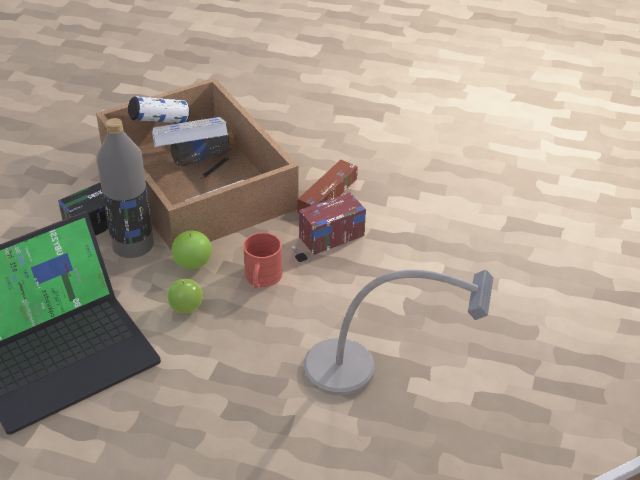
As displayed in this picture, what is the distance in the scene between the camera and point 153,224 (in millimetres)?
2099

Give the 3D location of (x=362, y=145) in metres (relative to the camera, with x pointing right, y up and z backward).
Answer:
(0.102, 0.227, -2.333)

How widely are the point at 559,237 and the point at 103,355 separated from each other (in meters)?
0.985

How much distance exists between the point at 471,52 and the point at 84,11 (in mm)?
1111

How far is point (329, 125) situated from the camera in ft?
7.852

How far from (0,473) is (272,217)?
0.791 meters

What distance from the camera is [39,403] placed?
67.93 inches

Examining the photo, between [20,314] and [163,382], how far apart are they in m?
0.307

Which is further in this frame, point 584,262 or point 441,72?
point 441,72

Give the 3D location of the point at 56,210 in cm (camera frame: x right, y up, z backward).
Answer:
(-57.9, 6.5, -213.9)

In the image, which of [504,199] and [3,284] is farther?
[504,199]

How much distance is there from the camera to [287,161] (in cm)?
208.4

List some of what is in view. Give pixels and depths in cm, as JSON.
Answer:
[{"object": "laptop", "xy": [61, 324], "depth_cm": 186.7}, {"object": "book", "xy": [189, 131], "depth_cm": 203.7}]

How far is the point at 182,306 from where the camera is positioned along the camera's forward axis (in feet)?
6.144

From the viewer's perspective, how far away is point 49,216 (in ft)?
6.968

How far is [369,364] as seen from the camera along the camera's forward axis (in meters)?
1.795

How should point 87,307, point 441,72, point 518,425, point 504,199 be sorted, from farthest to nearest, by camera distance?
point 441,72 > point 504,199 > point 87,307 > point 518,425

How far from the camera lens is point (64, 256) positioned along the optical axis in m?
1.852
